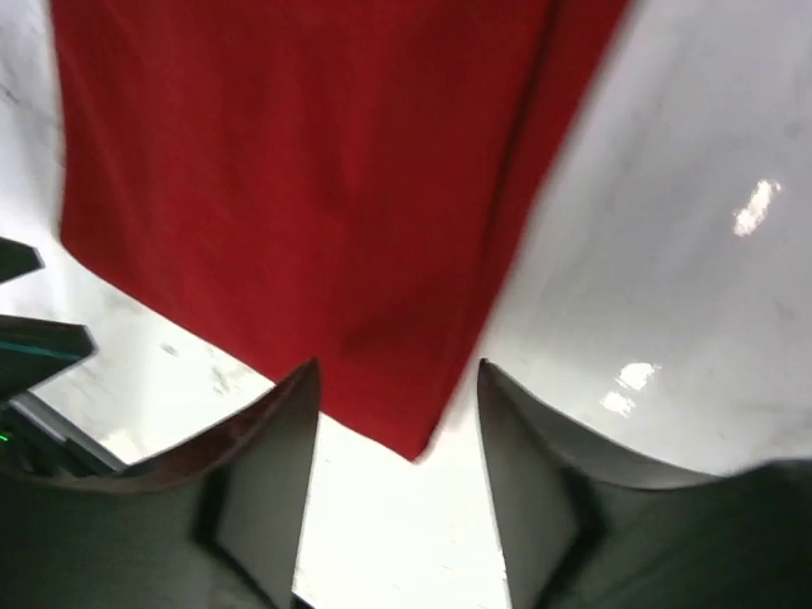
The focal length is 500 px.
If the end effector travels 3 centimeters straight along where it's pointed, does it stop short of the red cloth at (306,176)? Reply YES or NO.

YES

How far is the red cloth laterally from where the fingertips are?

left 3.0 centimeters

